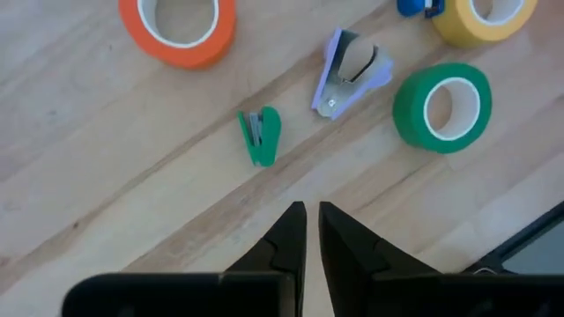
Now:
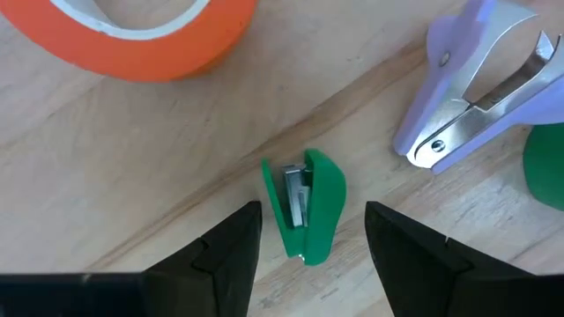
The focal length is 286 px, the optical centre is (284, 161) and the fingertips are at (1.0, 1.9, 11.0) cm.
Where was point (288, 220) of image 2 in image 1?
[252, 142]
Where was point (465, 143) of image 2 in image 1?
[346, 100]
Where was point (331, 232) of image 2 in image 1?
[275, 146]
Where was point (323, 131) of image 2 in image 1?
[272, 98]
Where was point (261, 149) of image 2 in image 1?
[239, 106]
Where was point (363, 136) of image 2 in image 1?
[295, 101]
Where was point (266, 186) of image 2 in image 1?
[241, 125]
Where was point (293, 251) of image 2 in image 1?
[255, 157]
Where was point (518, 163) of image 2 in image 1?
[390, 119]
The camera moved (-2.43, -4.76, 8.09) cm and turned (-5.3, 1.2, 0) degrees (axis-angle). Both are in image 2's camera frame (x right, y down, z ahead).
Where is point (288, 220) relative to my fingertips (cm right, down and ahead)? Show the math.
Same point in image 1: (252, 142)
Lens distortion: small
Corrected for the turn = (252, 142) rotated by (5.3, -1.2, 0) degrees = (246, 115)
Shift in y = 115 - 220 = -105 px
Pixels from centre = 115 - 161 = -46 px
Depth = (focal length * move down - pixels from centre * move ahead) / shift = (286 * (-4.76) - (-46) * 8.09) / (-105) = (-1361.36 - (-372.14)) / (-105) = -989.22 / (-105) = 9.4 cm
Right of the camera = (x - centre x) * depth / focal length = (288 - 284) * 9.4 / 286 = 0.1 cm
Down from the camera = (y - centre y) * depth / focal length = (220 - 161) * 9.4 / 286 = 1.9 cm
Offset = (right, down, depth) - fingertips = (0.1, 1.9, 9.4) - (1.0, 1.9, 11.0) = (-0.9, 0.0, -1.6) cm
Between the fingers? yes
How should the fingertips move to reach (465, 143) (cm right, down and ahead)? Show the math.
Same point in image 1: (346, 100)
Lens distortion: small
Corrected for the turn = (346, 100) rotated by (5.3, -1.2, 0) degrees = (341, 72)
Shift in x = 341 - 465 = -124 px
Pixels from centre = 341 - 284 = 57 px
Depth = (focal length * move right - pixels from centre * move ahead) / shift = (286 * (-2.43) - 57 * 8.09) / (-124) = (-694.98 - 461.13) / (-124) = -1156.11 / (-124) = 9.3 cm
Right of the camera = (x - centre x) * depth / focal length = (465 - 284) * 9.3 / 286 = 5.9 cm
Down from the camera = (y - centre y) * depth / focal length = (143 - 161) * 9.3 / 286 = -0.6 cm
Offset = (right, down, depth) - fingertips = (5.9, -0.6, 9.3) - (1.0, 1.9, 11.0) = (4.9, -2.5, -1.7) cm
Between the fingers? no
